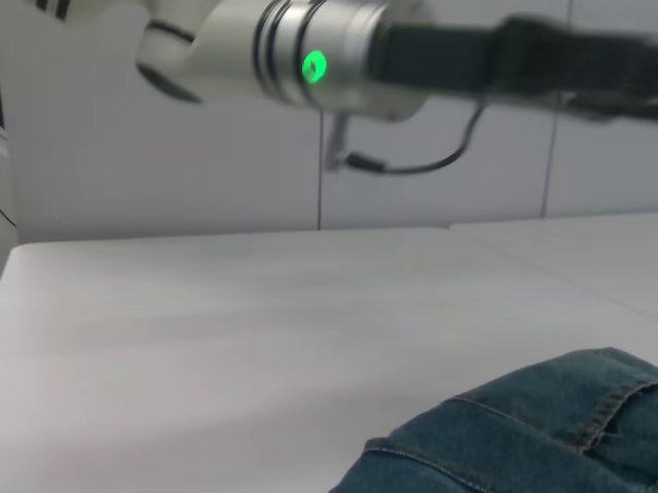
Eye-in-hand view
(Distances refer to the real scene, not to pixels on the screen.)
[request] how far point (483, 305) from point (252, 150)
[reply] That's roughly 36.0 cm.
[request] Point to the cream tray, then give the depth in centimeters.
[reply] This photo doesn't show any cream tray.
[request] Is point (437, 254) or point (544, 334) the nearer one?
[reply] Point (544, 334), I think.
